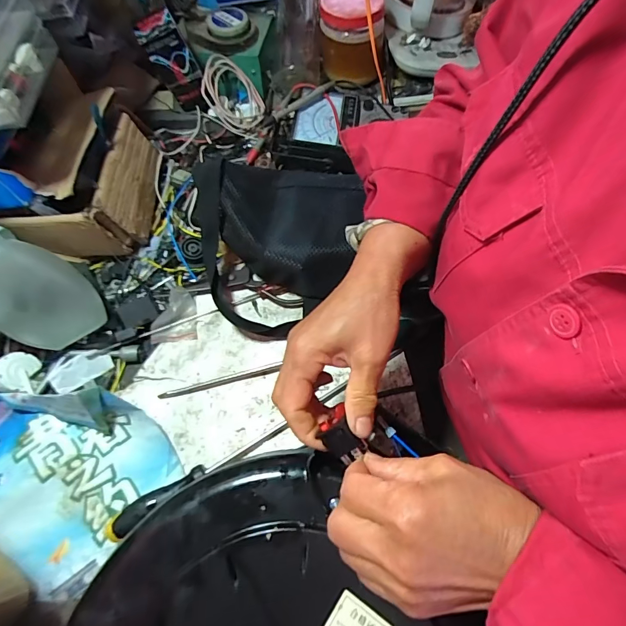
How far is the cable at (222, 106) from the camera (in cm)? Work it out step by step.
Opposite edges: (204, 68), (259, 126)
Real size ~ 11.6 cm
Size in pixels = sqrt((259 - 204)**2 + (126 - 68)**2) = 80 px
Focal length ~ 400 px
Depth = focal length * real size / size in pixels = 400 * 11.6 / 80 = 58.0 cm
